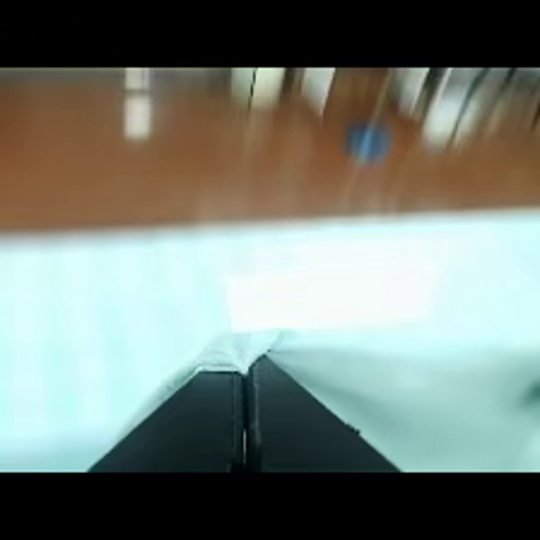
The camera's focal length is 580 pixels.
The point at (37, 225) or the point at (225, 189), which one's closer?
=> point at (37, 225)
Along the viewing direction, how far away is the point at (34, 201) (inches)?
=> 37.0
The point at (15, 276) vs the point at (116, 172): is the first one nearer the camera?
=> Yes
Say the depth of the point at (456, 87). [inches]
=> 54.6
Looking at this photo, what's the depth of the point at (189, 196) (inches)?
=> 39.7
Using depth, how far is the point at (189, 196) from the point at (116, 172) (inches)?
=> 5.4
